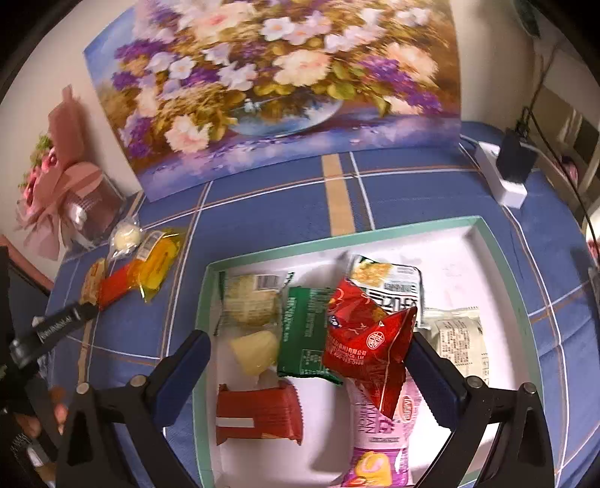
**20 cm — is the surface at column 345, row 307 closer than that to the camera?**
Yes.

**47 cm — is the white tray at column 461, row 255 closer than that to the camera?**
Yes.

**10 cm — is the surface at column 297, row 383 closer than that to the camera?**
No.

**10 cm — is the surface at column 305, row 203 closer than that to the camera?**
No.

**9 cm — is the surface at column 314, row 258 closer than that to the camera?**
No.

